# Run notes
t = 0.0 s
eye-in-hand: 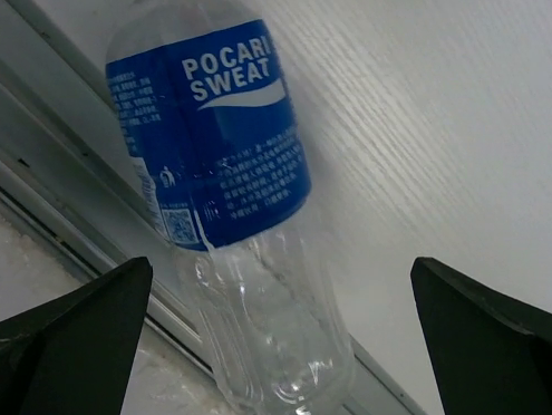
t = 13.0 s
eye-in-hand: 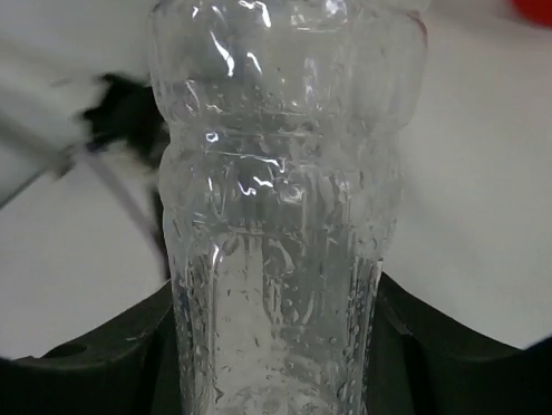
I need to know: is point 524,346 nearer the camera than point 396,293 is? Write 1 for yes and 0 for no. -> 0
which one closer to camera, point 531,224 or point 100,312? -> point 531,224
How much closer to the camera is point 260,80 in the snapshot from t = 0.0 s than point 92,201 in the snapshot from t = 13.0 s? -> 21.8 inches
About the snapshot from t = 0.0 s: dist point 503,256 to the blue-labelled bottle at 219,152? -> about 7.1 inches
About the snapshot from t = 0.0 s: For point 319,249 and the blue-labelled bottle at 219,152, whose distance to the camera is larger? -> point 319,249
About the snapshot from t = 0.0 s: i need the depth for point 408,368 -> about 10.2 inches
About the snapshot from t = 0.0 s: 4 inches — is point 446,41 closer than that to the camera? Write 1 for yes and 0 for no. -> 0
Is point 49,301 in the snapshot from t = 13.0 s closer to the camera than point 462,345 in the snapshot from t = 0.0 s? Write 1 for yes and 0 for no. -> 0
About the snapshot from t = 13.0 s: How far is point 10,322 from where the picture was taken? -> about 25.7 inches
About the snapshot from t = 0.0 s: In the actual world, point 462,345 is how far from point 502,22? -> about 6.2 inches
